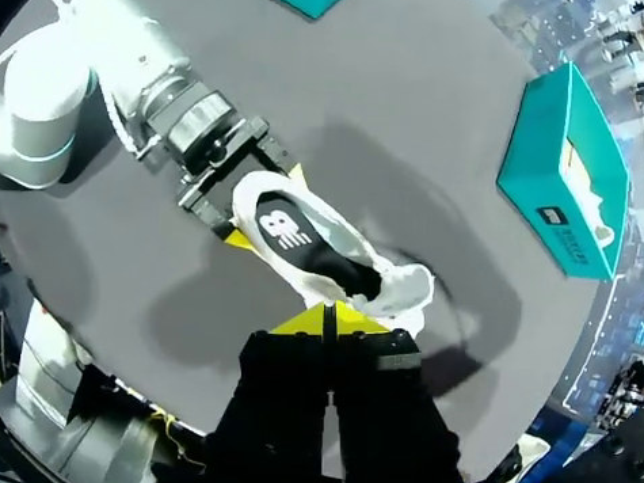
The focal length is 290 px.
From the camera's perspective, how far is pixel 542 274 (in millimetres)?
485

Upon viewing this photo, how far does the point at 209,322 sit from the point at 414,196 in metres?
0.33

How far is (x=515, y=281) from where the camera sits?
0.46 m

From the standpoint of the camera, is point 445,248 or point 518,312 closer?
point 445,248

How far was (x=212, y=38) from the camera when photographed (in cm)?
31.3

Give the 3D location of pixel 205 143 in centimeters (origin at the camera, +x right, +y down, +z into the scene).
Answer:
(-10.4, -8.4, 22.8)

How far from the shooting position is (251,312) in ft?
1.17

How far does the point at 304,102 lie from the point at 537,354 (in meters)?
0.73

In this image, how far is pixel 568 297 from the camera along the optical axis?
1.726 ft

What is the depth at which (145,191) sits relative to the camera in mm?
314

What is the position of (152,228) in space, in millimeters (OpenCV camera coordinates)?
(-215, -10, 320)

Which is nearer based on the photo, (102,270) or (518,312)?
(102,270)

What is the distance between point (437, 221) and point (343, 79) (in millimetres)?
252

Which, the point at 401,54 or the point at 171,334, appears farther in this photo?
the point at 401,54

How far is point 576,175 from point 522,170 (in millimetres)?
336

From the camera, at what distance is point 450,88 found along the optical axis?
15.91 inches

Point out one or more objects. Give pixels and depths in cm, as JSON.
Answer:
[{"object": "black insole", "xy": [285, 225], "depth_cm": 32.0}, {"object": "shoe", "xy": [358, 274], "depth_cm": 36.1}]

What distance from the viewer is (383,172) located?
384 mm
